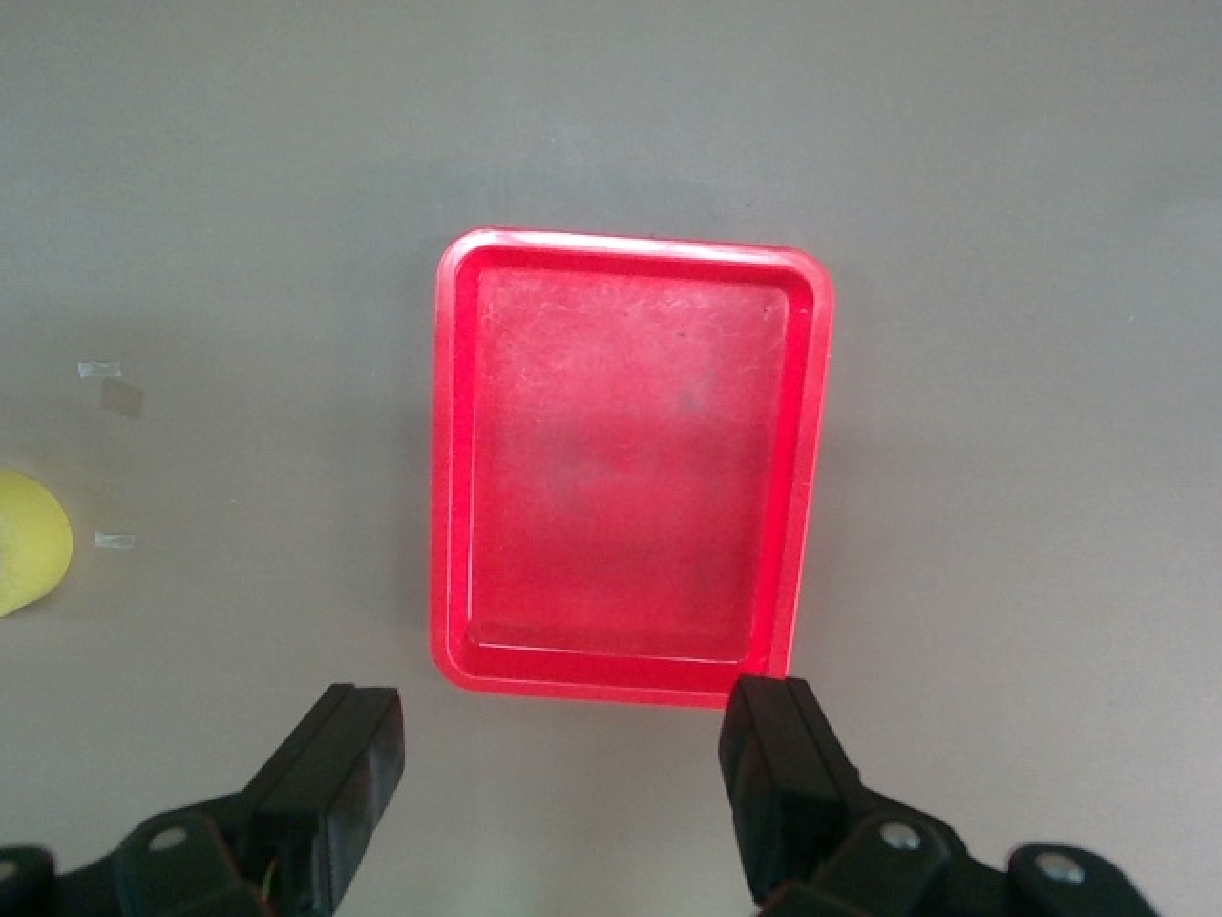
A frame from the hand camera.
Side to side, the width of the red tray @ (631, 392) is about 26 centimeters.
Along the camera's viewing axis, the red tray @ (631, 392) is 53 centimeters out.
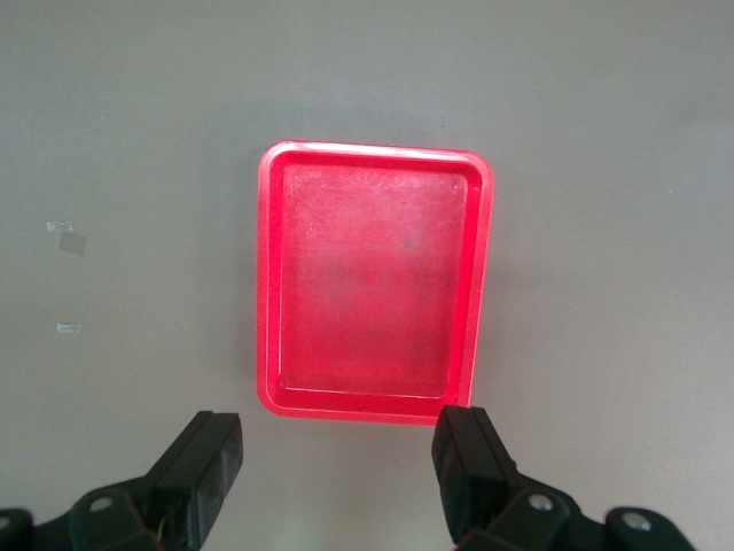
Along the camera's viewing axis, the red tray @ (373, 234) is 54 centimeters out.
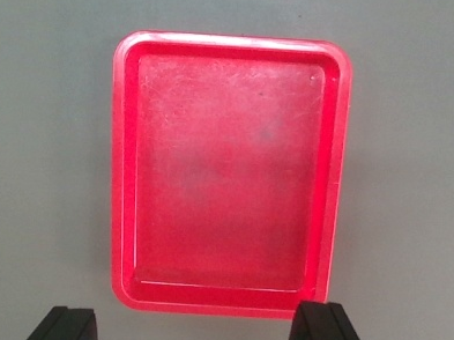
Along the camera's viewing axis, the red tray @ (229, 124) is 53 centimeters out.
